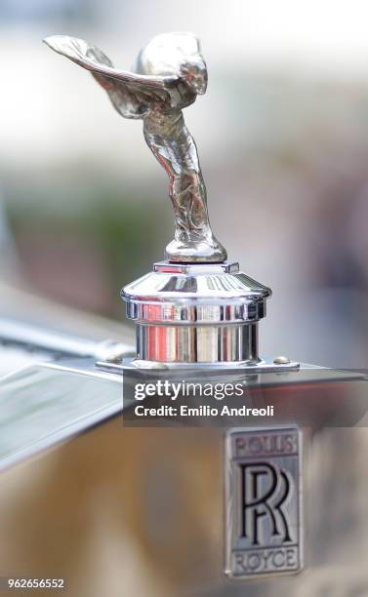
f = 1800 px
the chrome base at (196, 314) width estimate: 6.9 centimetres
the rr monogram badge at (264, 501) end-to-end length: 7.3 centimetres
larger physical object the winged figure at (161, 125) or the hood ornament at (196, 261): the hood ornament
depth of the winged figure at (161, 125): 91.5 centimetres
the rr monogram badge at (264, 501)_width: 3.7 centimetres
